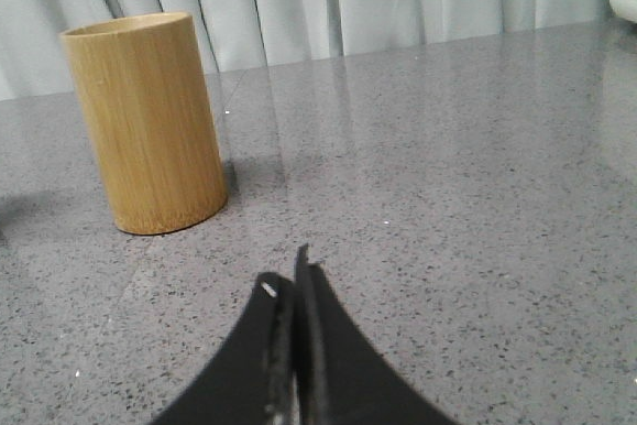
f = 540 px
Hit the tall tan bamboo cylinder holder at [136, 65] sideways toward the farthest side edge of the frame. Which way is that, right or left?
right
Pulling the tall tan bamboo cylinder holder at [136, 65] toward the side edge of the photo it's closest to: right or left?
left
